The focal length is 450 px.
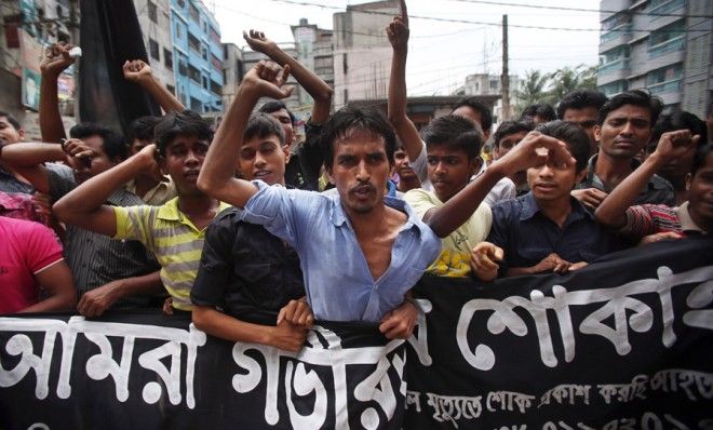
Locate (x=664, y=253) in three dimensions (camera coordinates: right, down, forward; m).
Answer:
(1.47, 0.18, 2.13)

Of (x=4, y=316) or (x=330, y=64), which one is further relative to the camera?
(x=330, y=64)

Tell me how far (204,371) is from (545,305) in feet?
5.50

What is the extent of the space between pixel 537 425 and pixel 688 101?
2633 cm

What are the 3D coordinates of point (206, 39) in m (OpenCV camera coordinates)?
(-17.01, -19.96, 51.00)

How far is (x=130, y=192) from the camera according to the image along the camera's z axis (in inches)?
112

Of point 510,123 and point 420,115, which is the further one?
point 420,115

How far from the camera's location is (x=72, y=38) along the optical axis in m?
10.8

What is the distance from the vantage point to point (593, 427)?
2.08 m

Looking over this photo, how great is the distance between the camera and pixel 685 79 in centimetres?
2370

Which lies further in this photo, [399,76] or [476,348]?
[399,76]

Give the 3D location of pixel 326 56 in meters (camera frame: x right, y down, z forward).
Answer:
(-3.00, -16.00, 45.34)

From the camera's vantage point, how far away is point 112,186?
216 cm

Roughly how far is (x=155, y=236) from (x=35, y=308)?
2.56 feet

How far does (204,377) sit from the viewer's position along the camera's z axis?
7.12ft

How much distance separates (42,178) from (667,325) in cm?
360

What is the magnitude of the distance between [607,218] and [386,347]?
131cm

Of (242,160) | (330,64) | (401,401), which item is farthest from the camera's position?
(330,64)

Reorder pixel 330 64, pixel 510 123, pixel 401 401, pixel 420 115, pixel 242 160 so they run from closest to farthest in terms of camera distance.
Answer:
1. pixel 401 401
2. pixel 242 160
3. pixel 510 123
4. pixel 420 115
5. pixel 330 64

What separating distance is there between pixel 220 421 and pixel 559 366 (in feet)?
5.32

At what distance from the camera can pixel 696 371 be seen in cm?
207

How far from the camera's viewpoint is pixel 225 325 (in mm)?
2010

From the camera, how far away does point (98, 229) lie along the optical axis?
7.14 ft
